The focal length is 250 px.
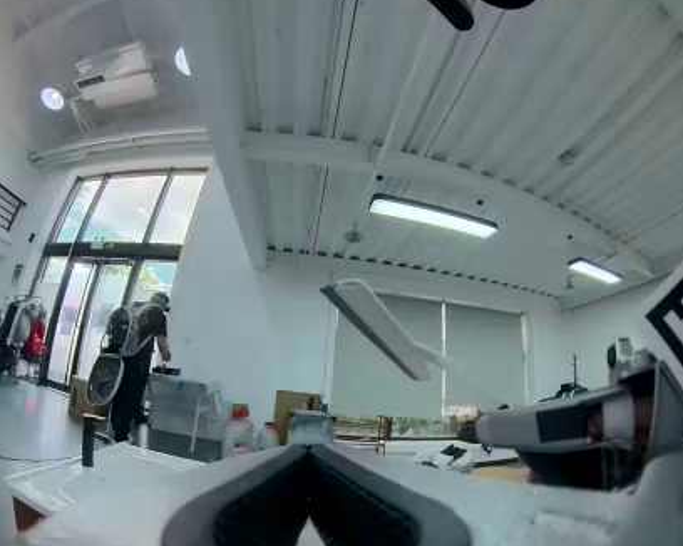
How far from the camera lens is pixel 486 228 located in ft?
6.91

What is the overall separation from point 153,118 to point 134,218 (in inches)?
80.66

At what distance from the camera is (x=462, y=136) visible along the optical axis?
1714mm

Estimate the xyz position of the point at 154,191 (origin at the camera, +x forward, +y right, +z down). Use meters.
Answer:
(3.898, -3.351, -1.644)

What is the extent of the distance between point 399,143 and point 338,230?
51.03 inches

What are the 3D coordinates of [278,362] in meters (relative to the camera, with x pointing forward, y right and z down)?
(2.960, -0.779, 1.124)

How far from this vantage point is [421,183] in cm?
216.1

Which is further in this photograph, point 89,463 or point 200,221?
point 200,221

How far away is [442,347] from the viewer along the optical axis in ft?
11.81

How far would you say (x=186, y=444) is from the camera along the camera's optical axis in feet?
6.38

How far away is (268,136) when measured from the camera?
5.704 feet

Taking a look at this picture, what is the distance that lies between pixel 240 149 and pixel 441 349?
353.1 cm

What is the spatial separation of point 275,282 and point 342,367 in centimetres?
146.4

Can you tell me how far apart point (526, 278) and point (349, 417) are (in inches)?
135.86

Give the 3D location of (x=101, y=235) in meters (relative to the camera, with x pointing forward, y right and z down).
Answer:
(3.376, -4.223, -0.875)

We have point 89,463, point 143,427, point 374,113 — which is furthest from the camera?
point 143,427

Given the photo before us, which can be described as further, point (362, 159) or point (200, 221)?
point (200, 221)

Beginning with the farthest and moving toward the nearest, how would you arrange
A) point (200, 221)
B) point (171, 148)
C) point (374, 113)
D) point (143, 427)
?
point (171, 148), point (200, 221), point (143, 427), point (374, 113)

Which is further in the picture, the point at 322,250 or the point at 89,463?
the point at 322,250

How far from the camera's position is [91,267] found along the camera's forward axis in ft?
10.29

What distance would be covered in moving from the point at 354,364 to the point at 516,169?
275.9 centimetres

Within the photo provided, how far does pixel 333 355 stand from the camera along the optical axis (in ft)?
10.33

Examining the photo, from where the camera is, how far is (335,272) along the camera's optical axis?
11.590 feet
